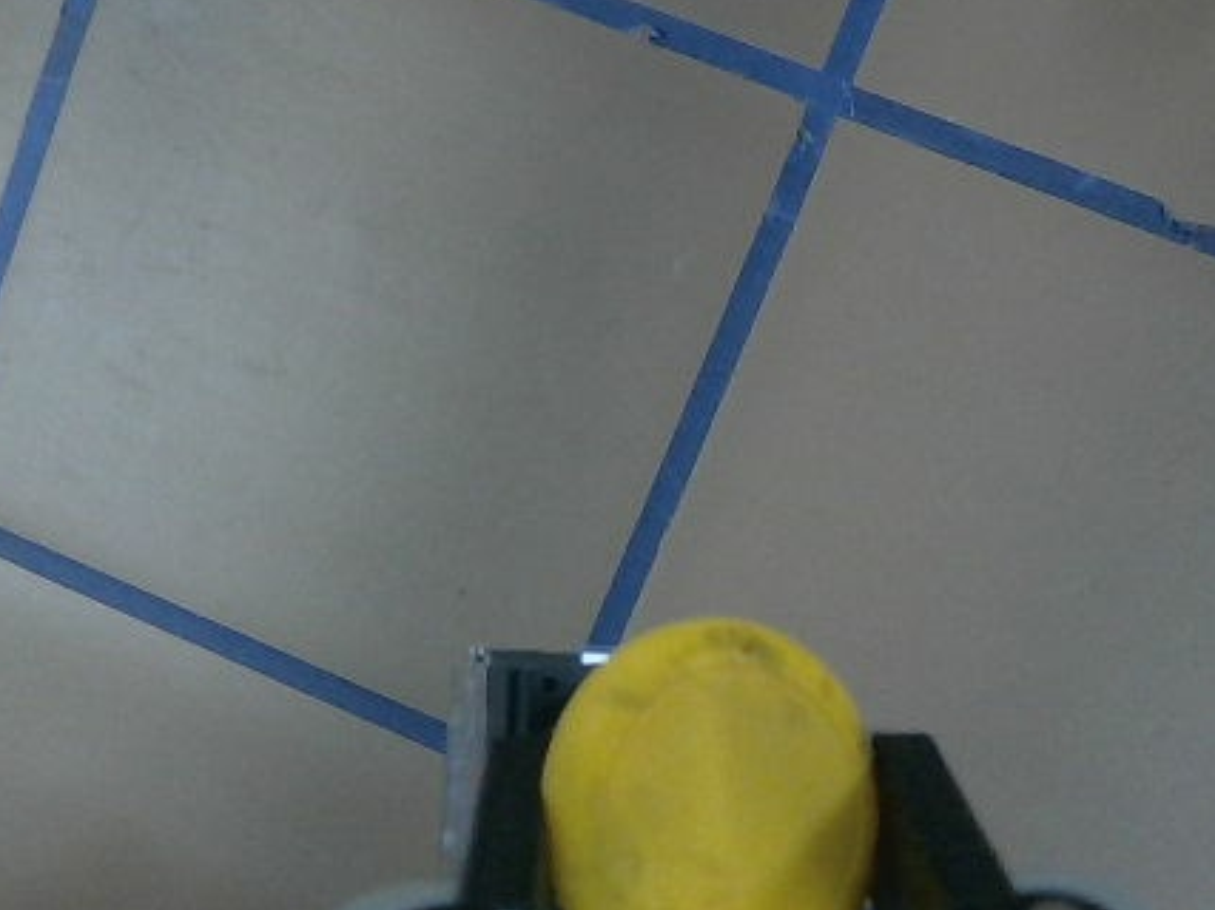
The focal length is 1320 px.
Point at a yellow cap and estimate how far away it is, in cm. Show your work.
Pixel: (709, 806)
Opposite edges: (547, 814), (874, 814)
Span in the image = 874 − 547 = 327 px
Actual span ≈ 3.5 cm
Distance from the camera = focal length × actual span ÷ span in the image = 1320 × 3.5 ÷ 327 = 14.1 cm
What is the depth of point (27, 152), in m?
0.44
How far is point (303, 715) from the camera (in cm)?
44.6
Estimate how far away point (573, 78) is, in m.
0.42
